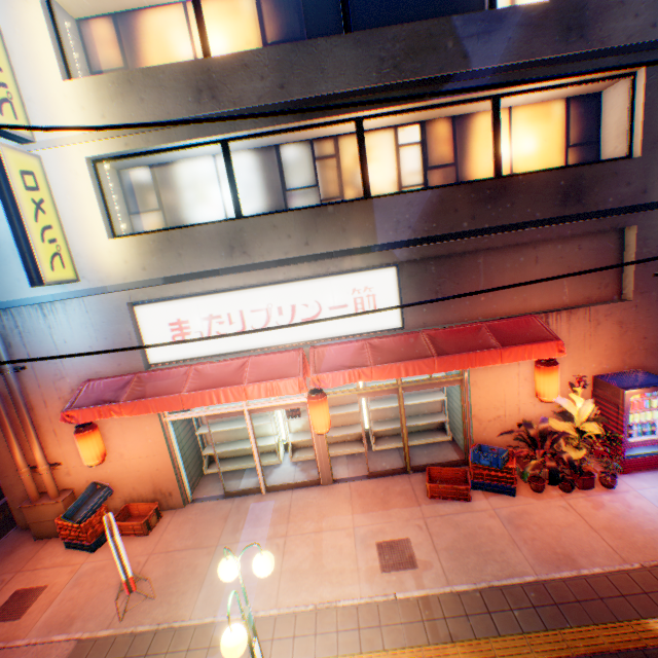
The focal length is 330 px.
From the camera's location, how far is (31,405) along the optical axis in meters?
7.86

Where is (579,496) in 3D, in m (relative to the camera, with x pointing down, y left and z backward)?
(3.57, -5.35, -7.03)

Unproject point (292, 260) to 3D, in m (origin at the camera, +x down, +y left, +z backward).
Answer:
(-1.49, 0.80, -7.17)

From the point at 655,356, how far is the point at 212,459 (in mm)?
12118

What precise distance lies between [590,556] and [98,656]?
8.45 meters

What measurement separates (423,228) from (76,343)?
8.20 m

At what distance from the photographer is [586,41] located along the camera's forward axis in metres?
6.31

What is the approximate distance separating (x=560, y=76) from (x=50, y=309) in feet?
31.3

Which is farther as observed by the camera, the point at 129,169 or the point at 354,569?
the point at 129,169

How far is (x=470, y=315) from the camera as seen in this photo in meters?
7.76

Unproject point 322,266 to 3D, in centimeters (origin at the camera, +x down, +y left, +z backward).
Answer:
(-136, 15, -720)

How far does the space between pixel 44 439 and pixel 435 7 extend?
1337 cm

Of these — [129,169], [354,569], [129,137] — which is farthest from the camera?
[129,169]

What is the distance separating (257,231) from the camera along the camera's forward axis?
23.1 ft

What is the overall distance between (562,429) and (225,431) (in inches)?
349

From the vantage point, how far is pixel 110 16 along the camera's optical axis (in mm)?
7020

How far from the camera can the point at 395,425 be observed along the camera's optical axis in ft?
31.7

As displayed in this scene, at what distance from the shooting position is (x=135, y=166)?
24.8 feet

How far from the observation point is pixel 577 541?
606 cm

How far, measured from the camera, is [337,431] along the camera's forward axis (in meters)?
9.79

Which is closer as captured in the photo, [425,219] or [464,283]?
[425,219]

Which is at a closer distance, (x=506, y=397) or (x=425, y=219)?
(x=425, y=219)

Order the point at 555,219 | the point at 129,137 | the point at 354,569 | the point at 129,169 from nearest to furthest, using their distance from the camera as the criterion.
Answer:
the point at 354,569, the point at 129,137, the point at 555,219, the point at 129,169
